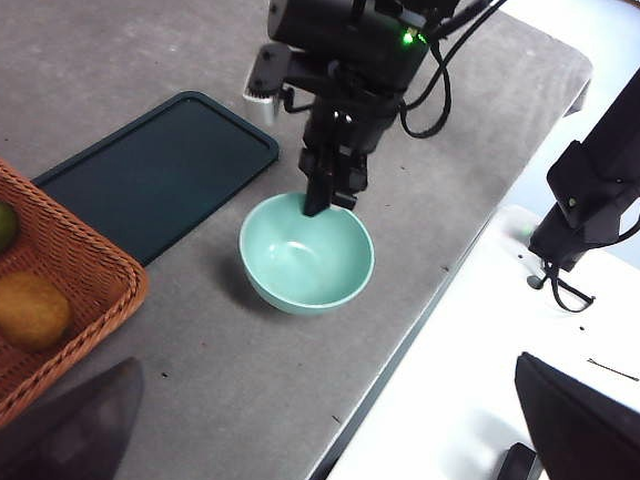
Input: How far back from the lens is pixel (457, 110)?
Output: Along the camera's viewing axis, pixel (457, 110) is 0.755 m out.
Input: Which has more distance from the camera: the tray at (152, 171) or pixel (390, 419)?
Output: Of pixel (390, 419) and the tray at (152, 171), the one with the larger depth is the tray at (152, 171).
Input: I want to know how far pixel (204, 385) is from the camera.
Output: Pixel (204, 385) lies at roughly 0.449 m from the camera.
